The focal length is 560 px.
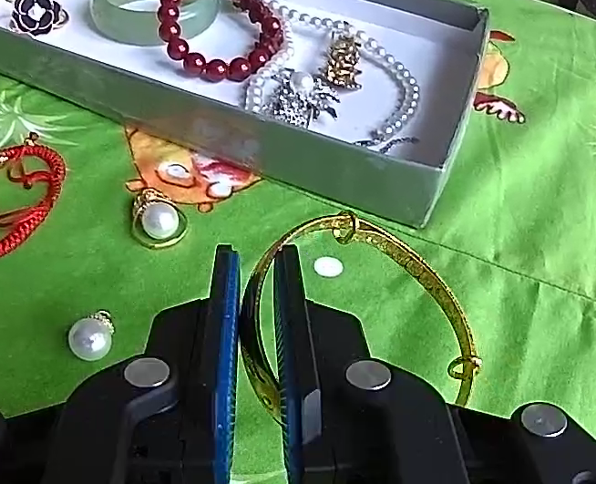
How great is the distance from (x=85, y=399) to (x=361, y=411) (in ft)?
0.122

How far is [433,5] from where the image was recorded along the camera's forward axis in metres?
0.317

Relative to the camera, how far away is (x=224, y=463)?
7.1cm

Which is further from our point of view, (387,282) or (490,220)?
(490,220)

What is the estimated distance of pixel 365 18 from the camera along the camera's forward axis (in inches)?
13.28

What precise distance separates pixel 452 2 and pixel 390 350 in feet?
0.745

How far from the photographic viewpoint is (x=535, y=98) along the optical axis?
0.300 m

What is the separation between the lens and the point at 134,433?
0.227ft

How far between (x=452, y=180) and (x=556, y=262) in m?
0.059

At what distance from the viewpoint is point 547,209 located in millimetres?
238

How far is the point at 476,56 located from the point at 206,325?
24.7cm

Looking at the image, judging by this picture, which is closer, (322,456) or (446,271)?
(322,456)

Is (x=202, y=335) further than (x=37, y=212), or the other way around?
(x=37, y=212)

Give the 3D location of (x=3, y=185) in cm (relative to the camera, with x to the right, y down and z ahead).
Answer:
(-12.6, -2.0, 21.7)

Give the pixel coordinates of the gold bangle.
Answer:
[396,264]

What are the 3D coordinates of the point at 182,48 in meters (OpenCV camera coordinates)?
(-0.058, -0.097, 0.268)

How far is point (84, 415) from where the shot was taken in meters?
0.067

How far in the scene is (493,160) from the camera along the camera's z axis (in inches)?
10.04
